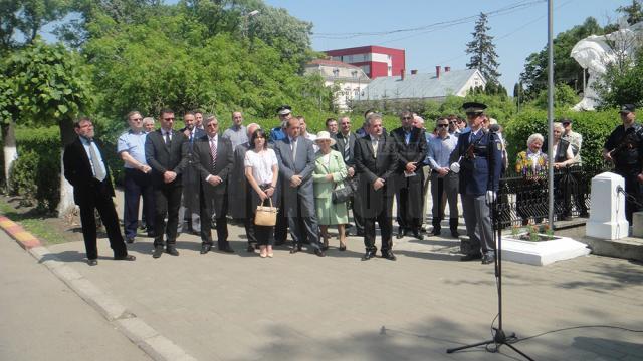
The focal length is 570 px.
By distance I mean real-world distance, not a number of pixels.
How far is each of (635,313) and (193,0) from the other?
42.2m

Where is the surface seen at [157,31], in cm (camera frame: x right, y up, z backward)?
(-625, 567, -2155)

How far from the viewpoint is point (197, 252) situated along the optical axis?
28.8ft

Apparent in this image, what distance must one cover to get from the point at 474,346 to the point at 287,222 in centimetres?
490

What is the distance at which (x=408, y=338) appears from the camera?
494 cm

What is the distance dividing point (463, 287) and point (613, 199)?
2.85 m

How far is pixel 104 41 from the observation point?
729 inches

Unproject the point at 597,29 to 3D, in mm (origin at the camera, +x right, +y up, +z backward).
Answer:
(26733, 14657, -54938)

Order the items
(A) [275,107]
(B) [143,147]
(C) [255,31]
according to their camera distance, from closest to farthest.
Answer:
(B) [143,147] → (A) [275,107] → (C) [255,31]

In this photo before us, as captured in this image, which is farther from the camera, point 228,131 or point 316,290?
point 228,131

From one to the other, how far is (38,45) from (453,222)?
8300mm

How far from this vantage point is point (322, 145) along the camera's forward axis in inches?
346

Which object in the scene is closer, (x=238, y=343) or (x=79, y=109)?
(x=238, y=343)

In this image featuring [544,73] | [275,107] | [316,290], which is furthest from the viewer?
[544,73]

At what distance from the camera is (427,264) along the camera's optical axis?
777 cm

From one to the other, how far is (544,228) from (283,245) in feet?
13.4

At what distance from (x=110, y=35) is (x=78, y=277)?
53.8 ft

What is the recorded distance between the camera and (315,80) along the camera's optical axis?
29.3m

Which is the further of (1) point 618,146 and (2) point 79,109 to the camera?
(2) point 79,109

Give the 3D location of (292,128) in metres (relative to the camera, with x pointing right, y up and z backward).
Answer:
(-0.44, 0.79, -8.66)

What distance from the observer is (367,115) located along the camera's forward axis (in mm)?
8992

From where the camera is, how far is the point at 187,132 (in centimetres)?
1058

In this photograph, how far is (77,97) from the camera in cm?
1077
